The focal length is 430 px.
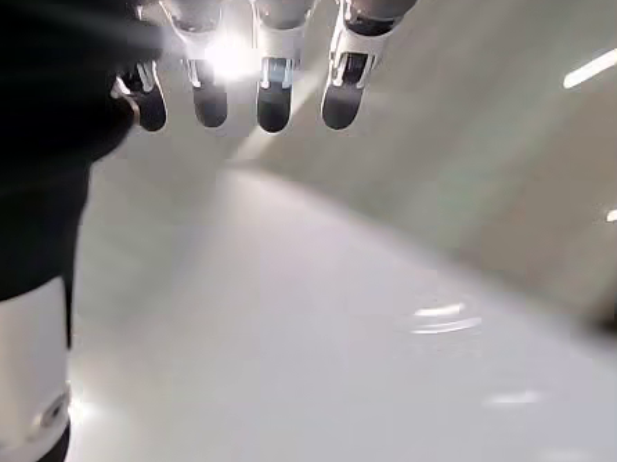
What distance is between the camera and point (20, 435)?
0.209ft

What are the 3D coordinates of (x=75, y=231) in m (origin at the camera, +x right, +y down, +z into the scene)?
(-0.032, 0.000, 0.056)

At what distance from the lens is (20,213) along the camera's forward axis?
0.152 feet

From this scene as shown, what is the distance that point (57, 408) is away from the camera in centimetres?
7.0

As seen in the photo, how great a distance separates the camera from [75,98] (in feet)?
0.162

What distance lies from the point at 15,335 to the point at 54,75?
0.034m

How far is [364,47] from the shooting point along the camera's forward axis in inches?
4.91

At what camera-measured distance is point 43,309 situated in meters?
0.056

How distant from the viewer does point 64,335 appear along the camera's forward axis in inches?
2.55

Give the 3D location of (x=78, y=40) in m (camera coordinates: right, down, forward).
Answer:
(-0.027, -0.023, 0.048)

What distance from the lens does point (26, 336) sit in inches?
2.17

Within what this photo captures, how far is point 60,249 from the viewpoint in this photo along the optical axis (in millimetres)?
54

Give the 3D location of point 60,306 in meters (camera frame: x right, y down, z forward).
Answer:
(-0.036, 0.011, 0.060)
